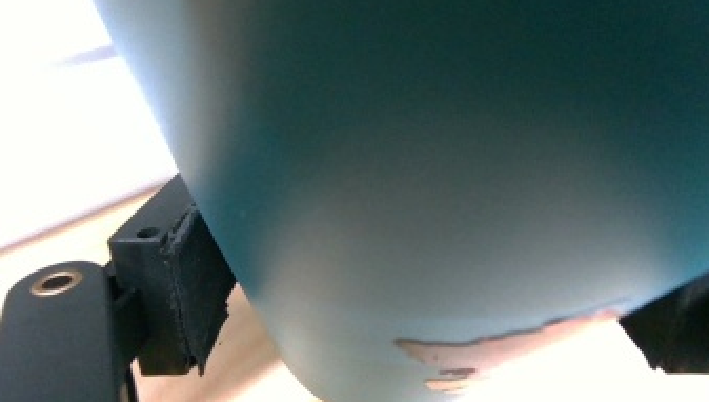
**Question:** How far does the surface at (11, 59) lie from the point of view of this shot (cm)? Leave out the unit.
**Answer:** 24.0

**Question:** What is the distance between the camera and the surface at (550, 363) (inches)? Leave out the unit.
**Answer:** 7.1

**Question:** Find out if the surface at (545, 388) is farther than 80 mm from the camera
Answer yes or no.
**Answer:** yes

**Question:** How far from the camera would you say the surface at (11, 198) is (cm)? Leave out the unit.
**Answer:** 19.2

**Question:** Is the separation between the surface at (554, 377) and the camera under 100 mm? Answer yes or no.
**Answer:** no

